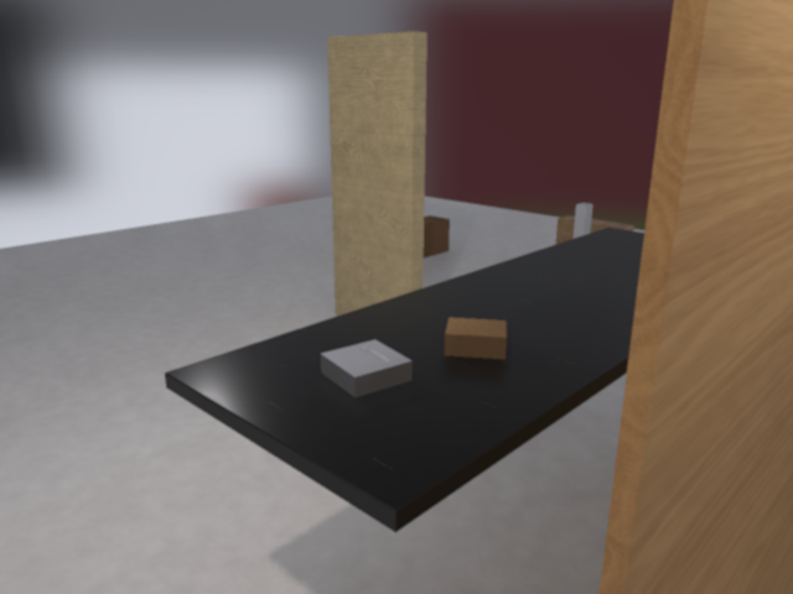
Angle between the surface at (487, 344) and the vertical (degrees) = 0°
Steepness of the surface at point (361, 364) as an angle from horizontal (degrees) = 0°
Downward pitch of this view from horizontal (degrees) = 18°
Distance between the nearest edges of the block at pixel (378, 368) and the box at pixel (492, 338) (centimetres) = 10.3 cm
